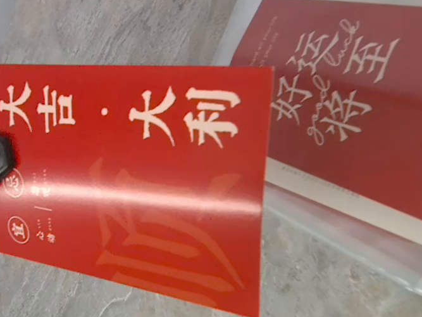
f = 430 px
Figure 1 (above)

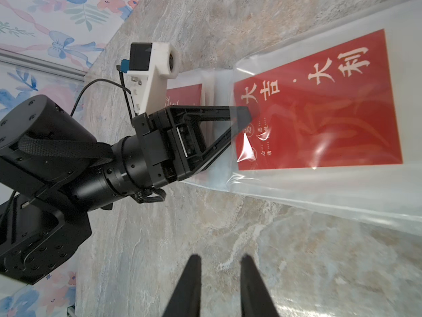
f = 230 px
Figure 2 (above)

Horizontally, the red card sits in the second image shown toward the right.
